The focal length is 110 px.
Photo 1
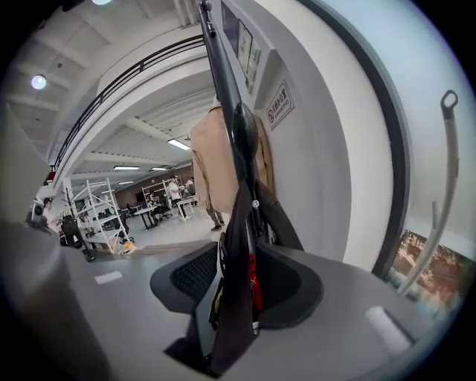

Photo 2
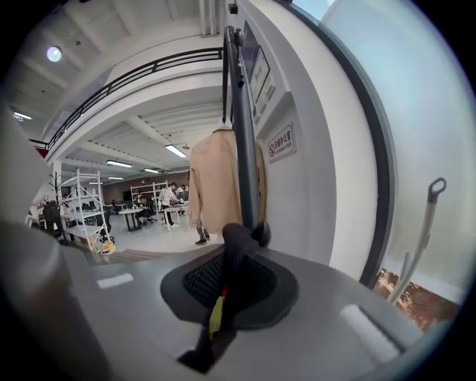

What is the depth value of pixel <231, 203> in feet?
2.6ft.

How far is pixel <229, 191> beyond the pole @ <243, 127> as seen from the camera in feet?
2.1ft.

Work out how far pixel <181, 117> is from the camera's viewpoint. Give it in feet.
7.1ft.

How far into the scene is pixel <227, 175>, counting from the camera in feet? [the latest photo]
2.5ft.

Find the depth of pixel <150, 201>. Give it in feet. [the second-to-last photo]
15.2ft.

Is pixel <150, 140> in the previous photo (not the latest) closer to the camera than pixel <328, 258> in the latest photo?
No.

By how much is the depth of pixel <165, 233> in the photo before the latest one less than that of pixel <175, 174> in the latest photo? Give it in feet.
4.8ft.

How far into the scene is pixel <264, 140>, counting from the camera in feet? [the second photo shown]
2.2ft.

